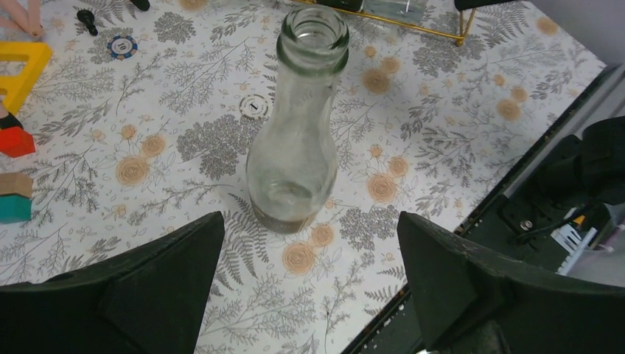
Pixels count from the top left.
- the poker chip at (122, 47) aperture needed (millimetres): 38
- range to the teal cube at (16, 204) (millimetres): 349
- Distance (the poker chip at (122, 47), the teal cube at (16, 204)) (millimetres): 246
